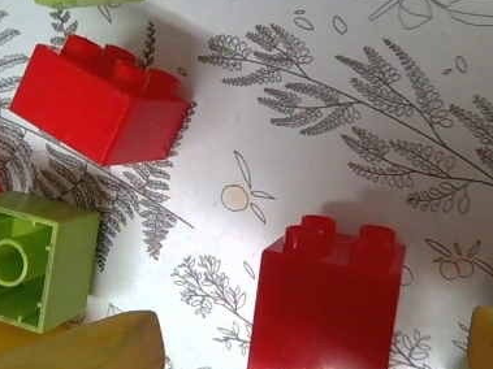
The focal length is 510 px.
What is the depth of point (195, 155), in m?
0.152
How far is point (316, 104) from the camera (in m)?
0.143
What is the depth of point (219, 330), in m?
0.151
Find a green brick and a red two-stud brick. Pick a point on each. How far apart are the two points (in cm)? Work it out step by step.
Green brick: at (26, 246), depth ≈ 14.2 cm
Red two-stud brick: at (116, 112), depth ≈ 12.3 cm
Difference across the image ≈ 5.0 cm
Depth difference = 14.2 - 12.3 = 1.9 cm
Straight-line distance = √(difference across the image² + depth difference²) = √(5.0² + 1.9²) = 5.3 cm
